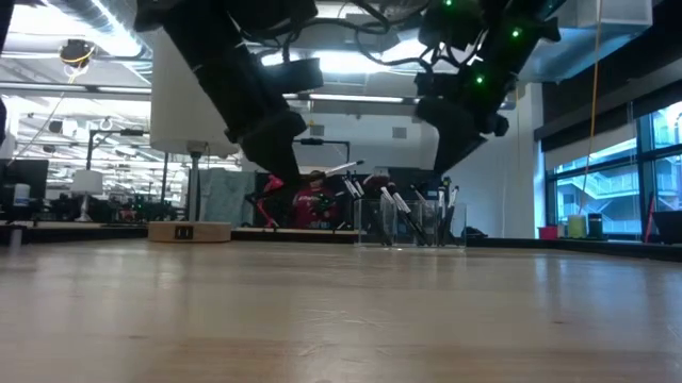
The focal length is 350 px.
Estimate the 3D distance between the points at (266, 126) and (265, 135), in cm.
0.8
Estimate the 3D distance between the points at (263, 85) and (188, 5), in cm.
8.5
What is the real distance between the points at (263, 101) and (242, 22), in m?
0.069
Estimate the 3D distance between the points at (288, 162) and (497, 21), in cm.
28.8
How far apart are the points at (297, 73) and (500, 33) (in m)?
0.238
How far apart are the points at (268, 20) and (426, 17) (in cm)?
20.3
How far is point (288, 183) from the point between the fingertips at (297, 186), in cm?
1.9
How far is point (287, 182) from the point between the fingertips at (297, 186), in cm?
2.1
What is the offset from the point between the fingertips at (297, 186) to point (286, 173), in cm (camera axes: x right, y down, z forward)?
-0.9, -1.3, -2.4
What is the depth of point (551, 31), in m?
0.383
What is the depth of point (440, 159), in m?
0.473
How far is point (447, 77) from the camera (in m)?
0.442
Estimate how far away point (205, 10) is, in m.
0.292
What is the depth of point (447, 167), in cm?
47.6
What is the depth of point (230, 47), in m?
0.308
